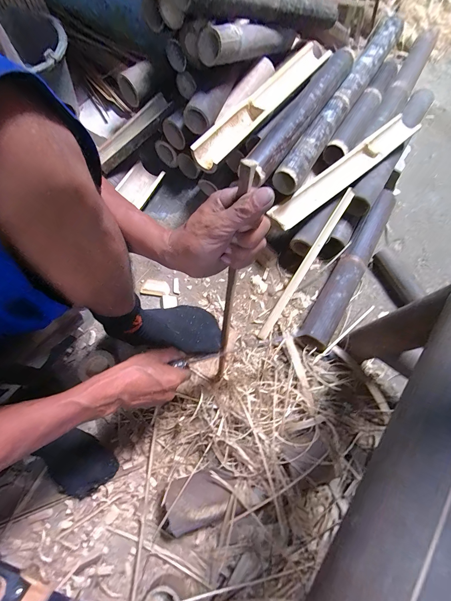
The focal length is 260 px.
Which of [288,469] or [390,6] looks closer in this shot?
[288,469]

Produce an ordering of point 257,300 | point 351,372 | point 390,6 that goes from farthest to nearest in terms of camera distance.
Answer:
point 390,6
point 257,300
point 351,372

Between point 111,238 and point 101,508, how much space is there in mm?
496

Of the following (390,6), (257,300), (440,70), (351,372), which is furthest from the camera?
(390,6)

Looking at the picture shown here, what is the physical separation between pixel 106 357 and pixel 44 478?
9.36 inches

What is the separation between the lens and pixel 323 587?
189mm

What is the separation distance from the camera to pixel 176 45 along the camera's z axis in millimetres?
623

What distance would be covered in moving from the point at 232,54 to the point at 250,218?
1.662 ft

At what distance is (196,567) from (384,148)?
0.941 metres

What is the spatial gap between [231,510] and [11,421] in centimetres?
35.5

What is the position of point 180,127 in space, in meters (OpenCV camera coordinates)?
(-0.108, -0.418, 0.632)

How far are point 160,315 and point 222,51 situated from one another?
1.803ft

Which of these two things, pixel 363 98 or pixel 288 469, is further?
pixel 363 98

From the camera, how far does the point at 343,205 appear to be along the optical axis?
62.1cm

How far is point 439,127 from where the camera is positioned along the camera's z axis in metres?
0.950

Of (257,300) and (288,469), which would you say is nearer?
(288,469)

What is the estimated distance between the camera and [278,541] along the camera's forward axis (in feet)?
1.488

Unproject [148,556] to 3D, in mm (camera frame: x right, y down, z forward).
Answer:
(-131, 439, 449)

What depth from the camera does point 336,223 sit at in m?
0.626

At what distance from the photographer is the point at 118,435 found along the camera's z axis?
518 millimetres

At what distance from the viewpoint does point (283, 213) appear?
0.607 metres

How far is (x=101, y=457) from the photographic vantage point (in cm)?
48.3

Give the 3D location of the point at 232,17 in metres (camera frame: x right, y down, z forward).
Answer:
(0.016, -0.595, 0.551)
